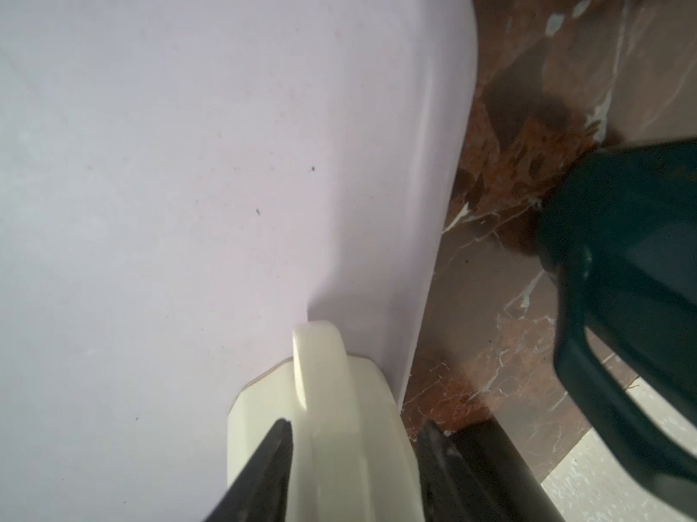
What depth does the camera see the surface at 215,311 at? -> 11.0cm, roughly.
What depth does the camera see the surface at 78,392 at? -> 11.1cm, roughly.
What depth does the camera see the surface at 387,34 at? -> 7.8cm, roughly.
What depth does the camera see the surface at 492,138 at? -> 10.8cm, roughly.
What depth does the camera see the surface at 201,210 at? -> 8.9cm, roughly.
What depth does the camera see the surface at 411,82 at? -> 8.6cm, roughly.
